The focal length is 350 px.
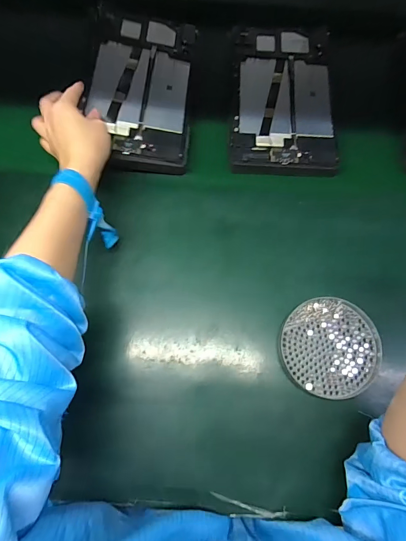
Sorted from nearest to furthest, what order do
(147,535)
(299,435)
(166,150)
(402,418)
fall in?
(147,535) → (402,418) → (299,435) → (166,150)

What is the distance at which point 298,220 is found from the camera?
0.484 metres

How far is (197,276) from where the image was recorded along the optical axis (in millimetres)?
452

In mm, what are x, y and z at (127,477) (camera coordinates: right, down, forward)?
(-86, 235, 397)

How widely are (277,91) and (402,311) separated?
350 millimetres

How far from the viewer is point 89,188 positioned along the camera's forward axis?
0.383 m

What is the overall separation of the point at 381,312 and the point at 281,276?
0.128m

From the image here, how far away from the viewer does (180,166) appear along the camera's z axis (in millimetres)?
480

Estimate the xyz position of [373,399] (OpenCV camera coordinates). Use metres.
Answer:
(0.196, 0.147, 0.402)

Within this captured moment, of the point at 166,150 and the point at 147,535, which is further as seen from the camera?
the point at 166,150

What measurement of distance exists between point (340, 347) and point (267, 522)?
0.204 meters

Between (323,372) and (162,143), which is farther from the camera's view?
(162,143)

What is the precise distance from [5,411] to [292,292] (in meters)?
0.340

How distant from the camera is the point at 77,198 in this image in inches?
14.28

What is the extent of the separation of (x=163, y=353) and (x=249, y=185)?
25.1 cm

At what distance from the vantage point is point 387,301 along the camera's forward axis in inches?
17.00

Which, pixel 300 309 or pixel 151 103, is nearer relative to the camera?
pixel 300 309

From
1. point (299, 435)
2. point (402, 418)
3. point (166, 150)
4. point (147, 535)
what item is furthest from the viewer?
point (166, 150)

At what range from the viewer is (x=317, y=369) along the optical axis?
0.410 m

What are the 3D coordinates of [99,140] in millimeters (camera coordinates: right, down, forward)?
(-119, -150, 403)

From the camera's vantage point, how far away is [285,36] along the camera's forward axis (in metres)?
0.540

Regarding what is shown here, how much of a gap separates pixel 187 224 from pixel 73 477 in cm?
32.7

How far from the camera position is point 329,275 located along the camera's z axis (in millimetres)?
462
